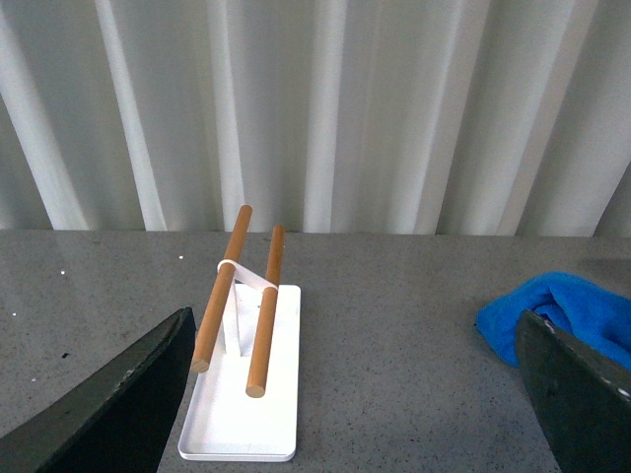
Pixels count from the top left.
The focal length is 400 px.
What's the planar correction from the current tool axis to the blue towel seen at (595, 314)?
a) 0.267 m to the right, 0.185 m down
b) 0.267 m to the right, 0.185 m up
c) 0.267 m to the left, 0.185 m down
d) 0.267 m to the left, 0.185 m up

a)

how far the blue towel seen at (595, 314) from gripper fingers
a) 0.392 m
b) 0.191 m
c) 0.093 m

a)

